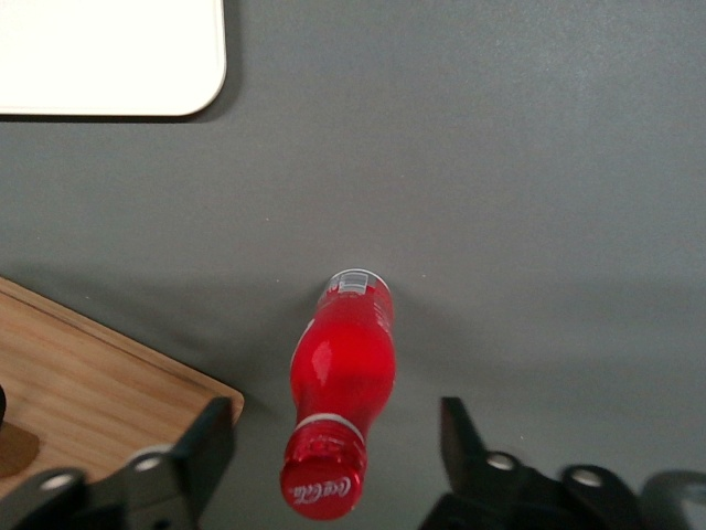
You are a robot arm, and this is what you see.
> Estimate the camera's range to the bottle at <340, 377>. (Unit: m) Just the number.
0.173
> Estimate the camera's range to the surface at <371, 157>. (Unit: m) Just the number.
0.292
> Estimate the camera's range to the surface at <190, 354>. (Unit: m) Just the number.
0.329
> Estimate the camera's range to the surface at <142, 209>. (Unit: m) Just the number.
0.304
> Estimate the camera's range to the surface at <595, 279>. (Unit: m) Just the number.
0.309
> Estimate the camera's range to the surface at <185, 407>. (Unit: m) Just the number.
0.269
